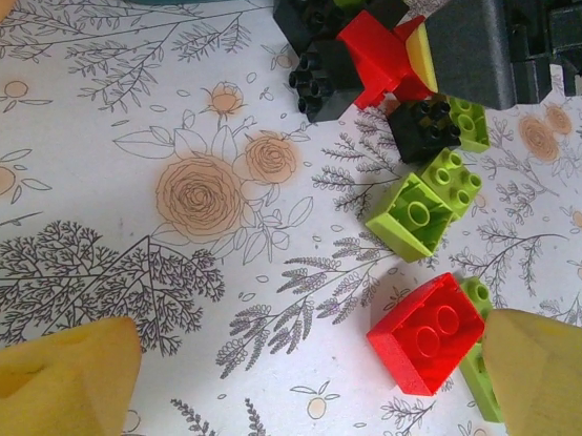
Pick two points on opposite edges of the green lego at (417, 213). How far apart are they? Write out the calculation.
True span ≈ 3.7 cm
Edges: (389, 245), (435, 194)
Span in pixels = √((435 - 389)² + (245 - 194)²) = 69 px
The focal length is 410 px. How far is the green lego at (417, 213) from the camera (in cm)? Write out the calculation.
Distance = focal length × true span / span in pixels = 410 × 3.7 / 69 = 22.0 cm
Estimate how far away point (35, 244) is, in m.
0.152
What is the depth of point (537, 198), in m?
0.281
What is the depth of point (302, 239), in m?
0.198
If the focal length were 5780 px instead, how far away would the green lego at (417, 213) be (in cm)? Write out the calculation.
Distance = focal length × true span / span in pixels = 5780 × 3.7 / 69 = 309.9 cm
